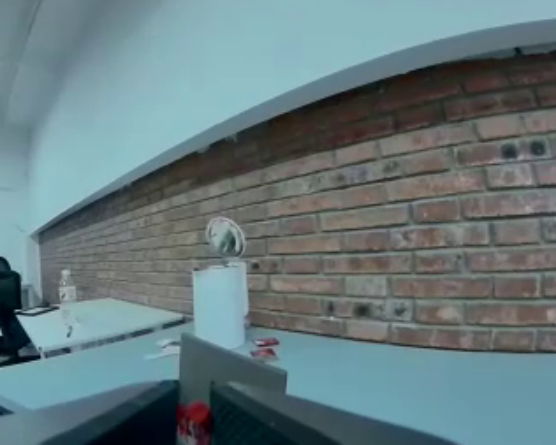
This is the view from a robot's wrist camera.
sensor-to-spot at pixel (x=220, y=333) distance (centimeters): 61.2
the spot at pixel (x=395, y=178) minus the pen holder at (x=231, y=364) depth (centimeters): 44.3
the spot at pixel (x=423, y=150) depth (from camera) (centimeters): 63.2
the spot at pixel (x=336, y=155) camera range (centimeters): 74.0
camera depth of the spot at pixel (x=21, y=138) (centimeters): 260.5
